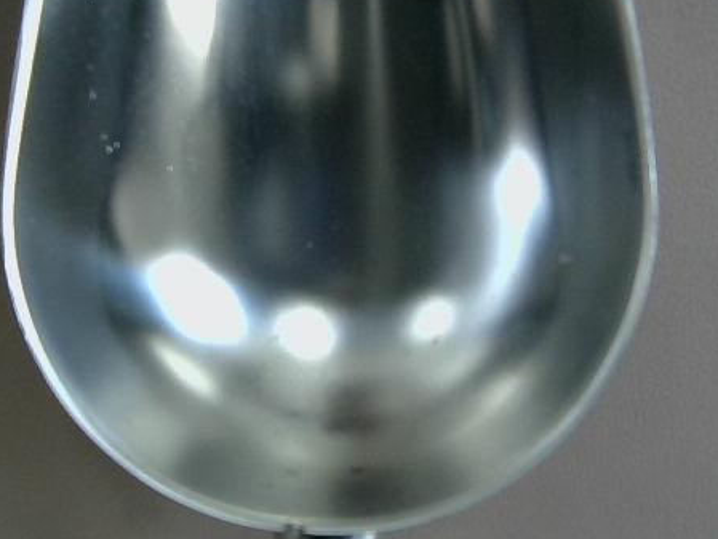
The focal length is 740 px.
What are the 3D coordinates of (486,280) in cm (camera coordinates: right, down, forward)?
(2.2, 0.2, 12.6)

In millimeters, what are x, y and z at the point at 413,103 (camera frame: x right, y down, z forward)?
(9, -28, 126)

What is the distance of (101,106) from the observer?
11.6cm

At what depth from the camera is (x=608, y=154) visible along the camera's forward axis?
0.395 feet

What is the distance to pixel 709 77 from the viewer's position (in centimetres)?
15.2

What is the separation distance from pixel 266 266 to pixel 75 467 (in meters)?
0.08

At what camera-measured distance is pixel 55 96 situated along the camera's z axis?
0.11 meters

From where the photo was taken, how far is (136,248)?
4.72 inches

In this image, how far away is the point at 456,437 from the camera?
0.12 m

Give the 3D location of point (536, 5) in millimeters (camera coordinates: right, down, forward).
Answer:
(29, -43, 122)

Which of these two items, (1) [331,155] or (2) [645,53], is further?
(2) [645,53]

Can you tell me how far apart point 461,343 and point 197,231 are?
0.05 m

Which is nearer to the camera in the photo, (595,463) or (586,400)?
(586,400)

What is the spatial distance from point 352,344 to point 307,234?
0.02 metres

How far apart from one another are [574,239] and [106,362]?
3.06 inches

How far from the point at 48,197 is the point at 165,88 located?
25mm

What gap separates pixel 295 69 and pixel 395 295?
42 mm

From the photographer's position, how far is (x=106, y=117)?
0.12 m

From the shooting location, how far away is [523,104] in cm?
12.4

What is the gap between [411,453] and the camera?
0.12 metres

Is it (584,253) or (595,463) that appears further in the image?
(595,463)
